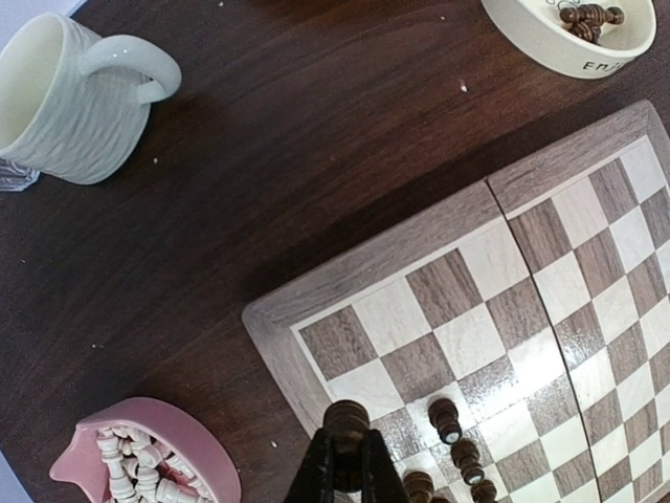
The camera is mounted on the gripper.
For this photo, is the surface at <170, 171> or the surface at <476, 321> closer to the camera?
A: the surface at <476, 321> B: the surface at <170, 171>
=> A
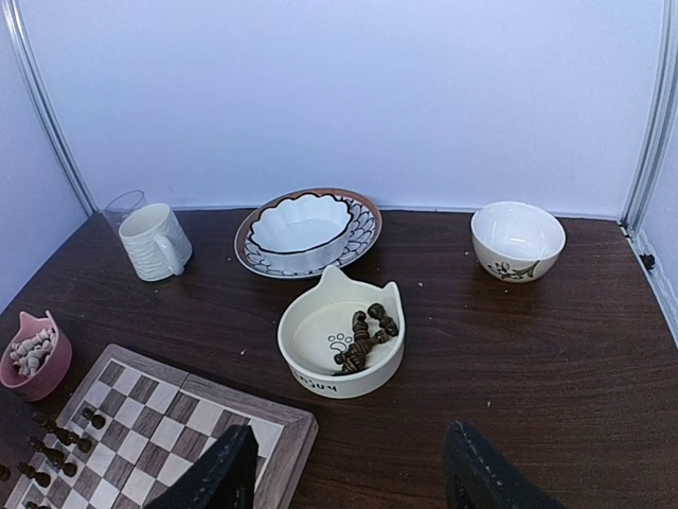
For this photo, is the surface at <463, 74> or the surface at <604, 434> closer to the camera?
A: the surface at <463, 74> B: the surface at <604, 434>
=> B
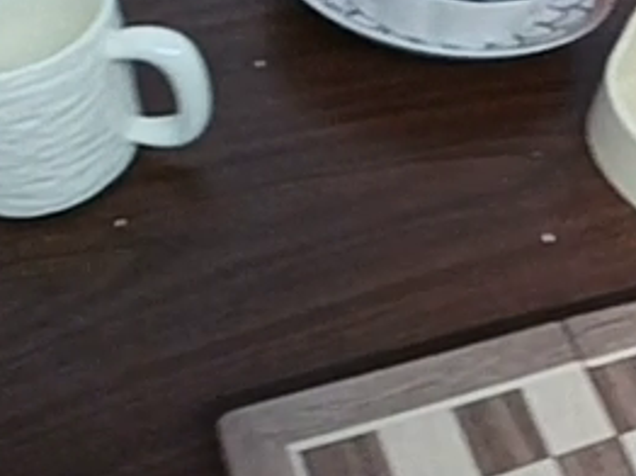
For this photo, is the surface at <523, 465> or the surface at <66, 299> closer to the camera?
A: the surface at <66, 299> B: the surface at <523, 465>
=> B
